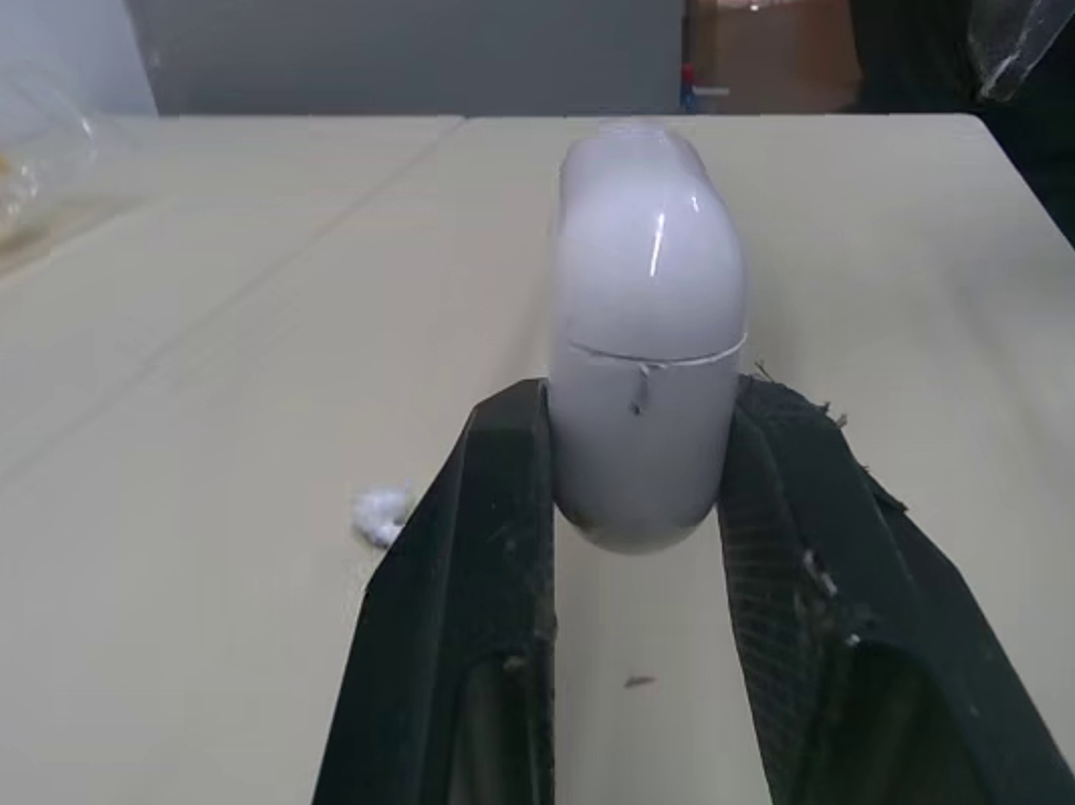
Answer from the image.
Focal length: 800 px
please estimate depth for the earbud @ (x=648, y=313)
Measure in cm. Looks like 7.6 cm.
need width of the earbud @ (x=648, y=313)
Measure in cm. About 1.9 cm, judging by the image.
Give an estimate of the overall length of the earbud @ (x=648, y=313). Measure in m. Roughly 0.051 m.
